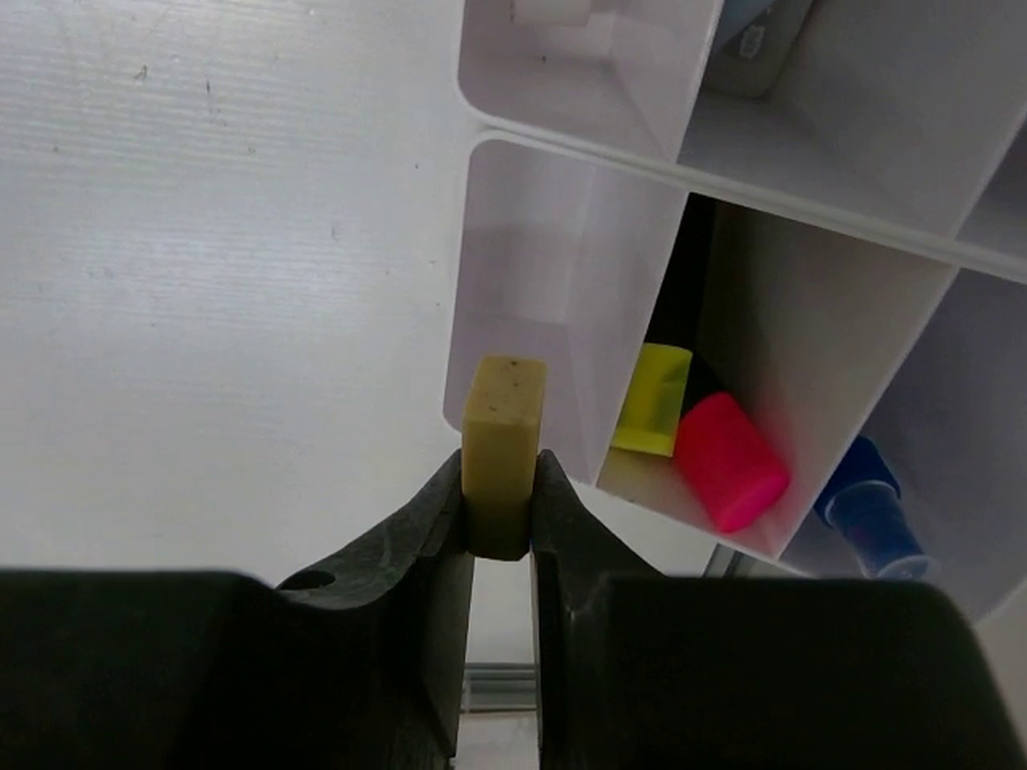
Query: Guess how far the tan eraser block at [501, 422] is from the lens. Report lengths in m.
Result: 0.113 meters
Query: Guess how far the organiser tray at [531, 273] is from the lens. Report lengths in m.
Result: 0.239 meters
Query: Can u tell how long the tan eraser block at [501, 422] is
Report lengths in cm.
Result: 4.0 centimeters
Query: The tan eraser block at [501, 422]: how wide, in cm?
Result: 1.4 centimeters
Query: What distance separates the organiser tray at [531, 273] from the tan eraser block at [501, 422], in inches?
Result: 5.3 inches
